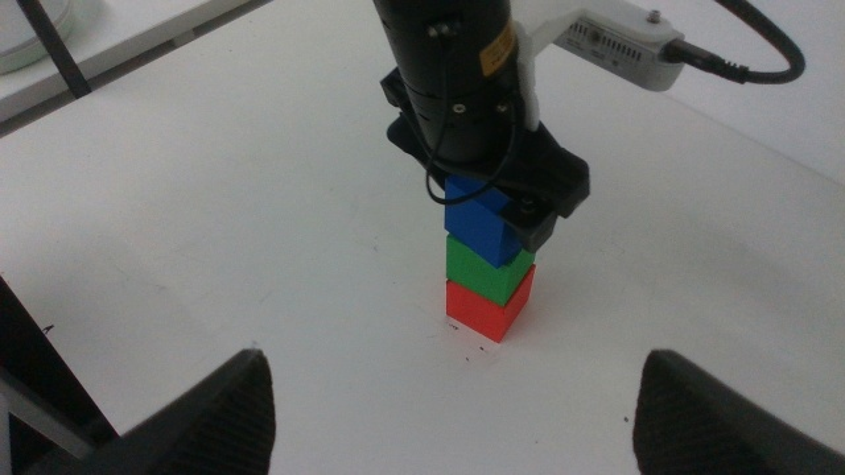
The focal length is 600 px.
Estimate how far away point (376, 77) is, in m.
0.689
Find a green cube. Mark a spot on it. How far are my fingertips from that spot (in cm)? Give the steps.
Where the fingertips would meet: pixel (450, 401), depth ≈ 11.9 cm
Green cube: pixel (491, 281), depth ≈ 41.2 cm
Forward = object depth - fingertip depth = 41.2 - 11.9 = 29.3 cm
Right of the fingertips ≈ 4.7 cm
Down from the fingertips ≈ -0.4 cm
Distance = √(forward² + right² + down²) = √(29.3² + 4.7² + (-0.4)²) = 29.7 cm
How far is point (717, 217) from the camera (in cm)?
56.8
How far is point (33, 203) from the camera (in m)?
0.562
